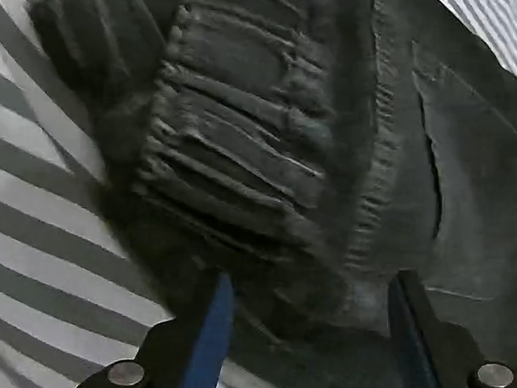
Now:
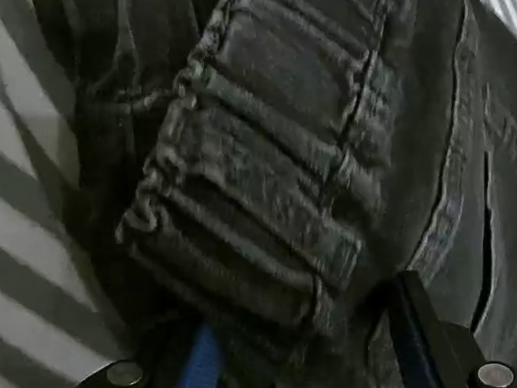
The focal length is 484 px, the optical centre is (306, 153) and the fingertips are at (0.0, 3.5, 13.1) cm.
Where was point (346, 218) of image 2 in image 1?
[305, 157]
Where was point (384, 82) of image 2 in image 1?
[314, 53]
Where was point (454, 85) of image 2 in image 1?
[374, 44]
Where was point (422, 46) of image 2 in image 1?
[344, 20]
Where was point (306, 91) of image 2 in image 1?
[252, 69]
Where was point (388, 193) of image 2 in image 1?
[338, 134]
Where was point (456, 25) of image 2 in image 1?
out of view
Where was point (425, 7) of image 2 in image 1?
out of view
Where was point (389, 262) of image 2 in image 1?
[347, 185]
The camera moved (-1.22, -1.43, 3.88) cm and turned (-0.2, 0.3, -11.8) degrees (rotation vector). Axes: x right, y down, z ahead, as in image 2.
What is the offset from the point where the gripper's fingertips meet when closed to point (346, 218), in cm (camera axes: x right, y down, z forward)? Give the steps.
In image 1: (305, 157)
Lens distortion: small
Corrected for the turn = (305, 157) rotated by (0.2, -0.3, 11.8) degrees = (302, 155)
Parallax in y = 155 - 218 = -63 px
Pixels from centre = 155 - 153 = 2 px
Depth = (focal length * move down - pixels from centre * move ahead) / parallax = (484 * (-1.43) - 2 * 3.88) / (-63) = (-692.12 - 7.76) / (-63) = -699.88 / (-63) = 11.1 cm
Right of the camera = (x - centre x) * depth / focal length = (346 - 306) * 11.1 / 484 = 0.9 cm
Down from the camera = (y - centre y) * depth / focal length = (218 - 153) * 11.1 / 484 = 1.5 cm
Offset = (right, down, depth) - fingertips = (0.9, 1.5, 11.1) - (0.0, 3.5, 13.1) = (0.9, -2.0, -2.0) cm
Would closing now pinch that exact spot? no
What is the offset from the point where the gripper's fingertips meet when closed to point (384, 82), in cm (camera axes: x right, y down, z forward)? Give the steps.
In image 1: (314, 53)
Lens distortion: small
Corrected for the turn = (314, 53) rotated by (0.2, -0.3, 11.8) degrees = (332, 55)
Parallax in x = 332 - 384 = -52 px
Pixels from centre = 332 - 306 = 26 px
Depth = (focal length * move right - pixels from centre * move ahead) / parallax = (484 * (-1.22) - 26 * 3.88) / (-52) = (-590.48 - 100.88) / (-52) = -691.36 / (-52) = 13.3 cm
Right of the camera = (x - centre x) * depth / focal length = (384 - 306) * 13.3 / 484 = 2.1 cm
Down from the camera = (y - centre y) * depth / focal length = (82 - 153) * 13.3 / 484 = -2.0 cm
Offset = (right, down, depth) - fingertips = (2.1, -2.0, 13.3) - (0.0, 3.5, 13.1) = (2.1, -5.5, 0.2) cm
Would closing now pinch that exact spot? no
